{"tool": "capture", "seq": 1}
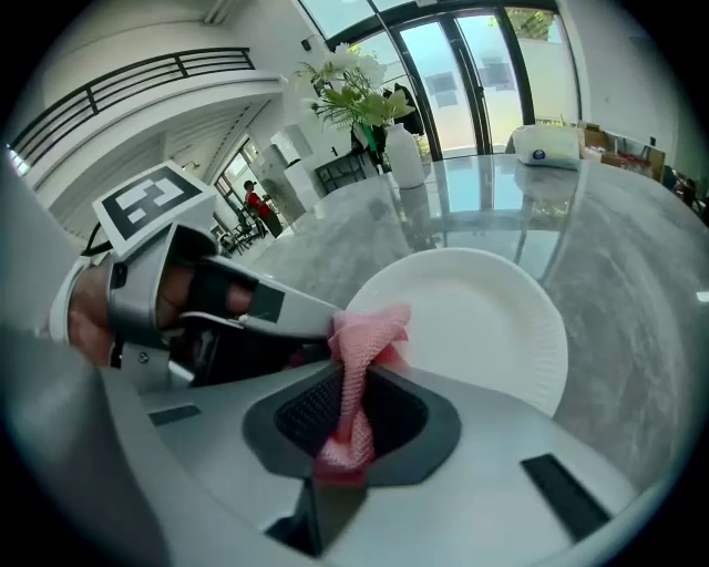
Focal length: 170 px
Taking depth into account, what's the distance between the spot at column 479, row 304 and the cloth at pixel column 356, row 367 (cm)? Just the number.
10.1

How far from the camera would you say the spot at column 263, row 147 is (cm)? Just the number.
263.2

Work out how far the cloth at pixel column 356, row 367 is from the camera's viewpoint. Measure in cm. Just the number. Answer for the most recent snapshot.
9.5

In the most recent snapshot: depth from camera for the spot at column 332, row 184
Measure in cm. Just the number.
282.0

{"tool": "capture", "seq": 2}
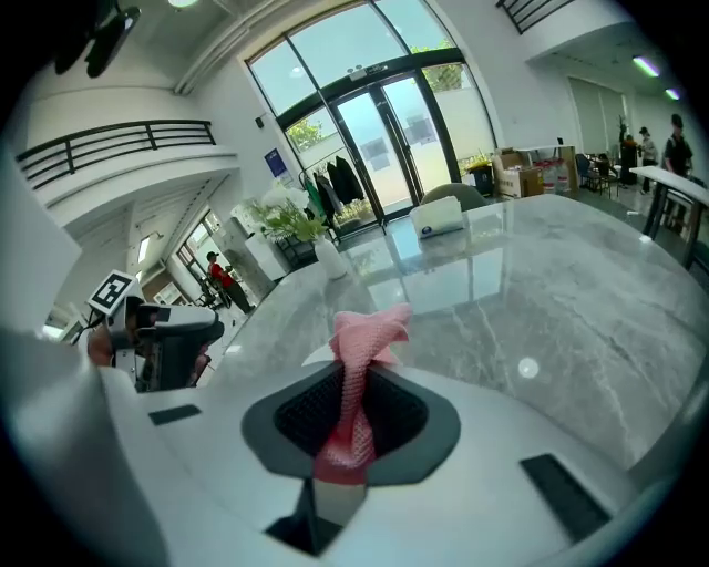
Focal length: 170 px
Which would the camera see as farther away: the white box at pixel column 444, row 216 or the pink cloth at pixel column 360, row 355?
white box

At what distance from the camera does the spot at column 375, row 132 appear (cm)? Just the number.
229.3

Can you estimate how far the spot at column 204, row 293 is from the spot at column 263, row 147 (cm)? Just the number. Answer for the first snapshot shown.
414.3

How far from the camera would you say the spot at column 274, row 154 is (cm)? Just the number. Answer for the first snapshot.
239.0

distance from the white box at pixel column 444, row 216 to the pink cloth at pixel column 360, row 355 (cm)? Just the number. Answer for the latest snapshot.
43.7

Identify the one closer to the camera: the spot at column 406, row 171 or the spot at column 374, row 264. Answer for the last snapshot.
spot at column 374, row 264

